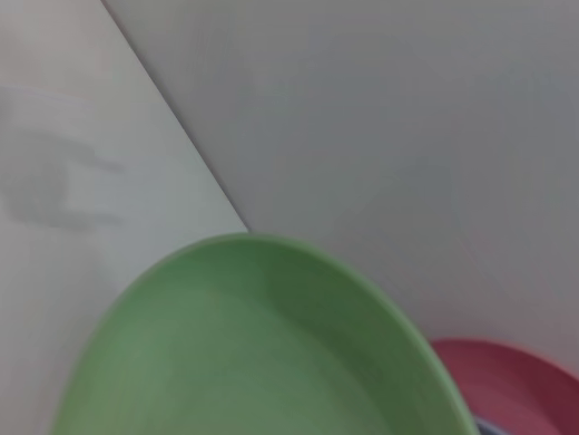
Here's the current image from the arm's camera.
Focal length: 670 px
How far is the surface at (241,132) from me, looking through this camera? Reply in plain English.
It's roughly 55.8 cm from the lens.
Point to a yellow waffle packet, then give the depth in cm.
This photo doesn't show any yellow waffle packet.
